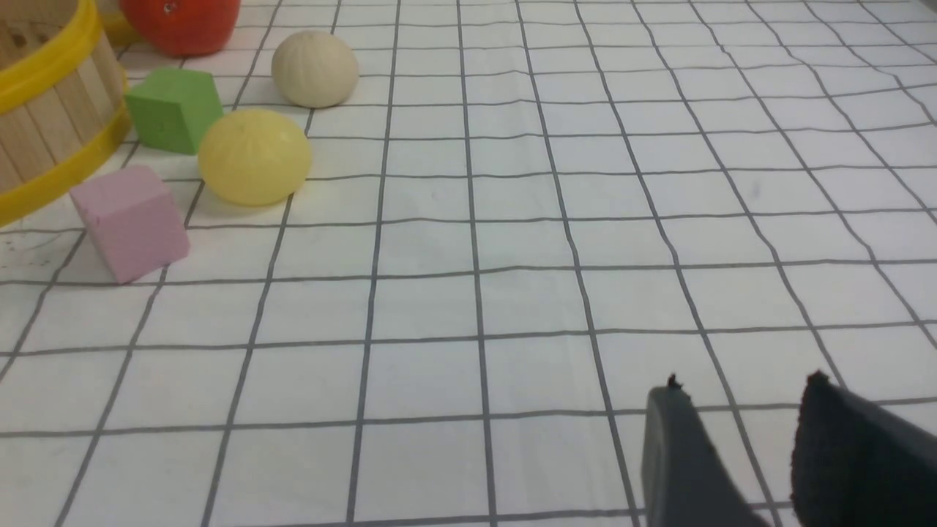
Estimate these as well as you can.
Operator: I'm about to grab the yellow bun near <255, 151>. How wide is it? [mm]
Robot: around 54 millimetres
